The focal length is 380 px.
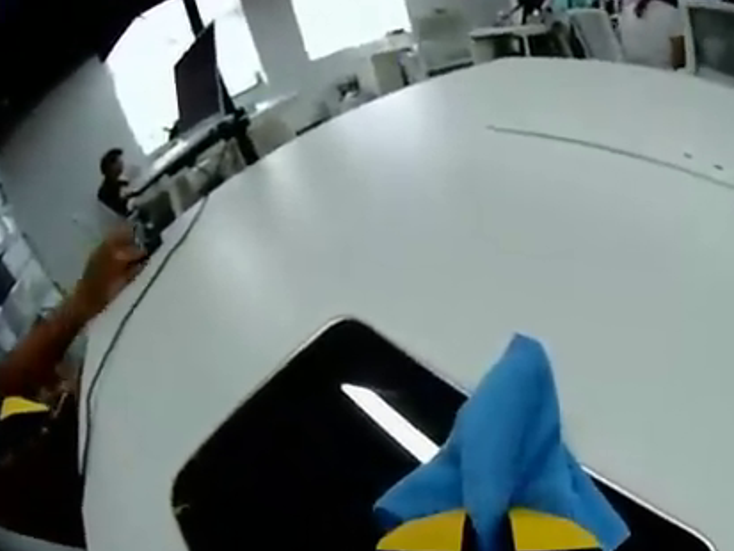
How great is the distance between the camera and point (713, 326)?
0.128 meters

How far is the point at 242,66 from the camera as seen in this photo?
392.0 centimetres

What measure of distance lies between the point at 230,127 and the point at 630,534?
0.945 m

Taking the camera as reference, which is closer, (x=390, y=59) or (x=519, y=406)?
(x=519, y=406)

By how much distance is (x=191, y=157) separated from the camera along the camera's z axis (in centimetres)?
79.1

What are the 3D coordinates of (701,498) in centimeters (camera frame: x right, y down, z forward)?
(11.8, 7.9, 7.7)

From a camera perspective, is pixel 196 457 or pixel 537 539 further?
pixel 196 457

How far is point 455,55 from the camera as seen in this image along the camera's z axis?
9.611 ft

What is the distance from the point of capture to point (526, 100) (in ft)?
1.643

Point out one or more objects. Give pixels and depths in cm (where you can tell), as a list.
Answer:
- white table (678, 265): 16.6 cm
- mirror (278, 505)

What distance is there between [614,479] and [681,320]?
0.314 feet

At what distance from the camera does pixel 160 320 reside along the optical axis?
354 mm

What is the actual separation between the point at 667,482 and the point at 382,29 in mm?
5464

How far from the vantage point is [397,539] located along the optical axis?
0.250 ft

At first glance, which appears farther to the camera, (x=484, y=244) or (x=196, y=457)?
(x=484, y=244)

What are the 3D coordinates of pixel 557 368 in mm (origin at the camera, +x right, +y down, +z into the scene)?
(85, 41, 150)

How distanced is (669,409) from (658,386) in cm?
1.3

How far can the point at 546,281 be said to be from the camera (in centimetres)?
19.5
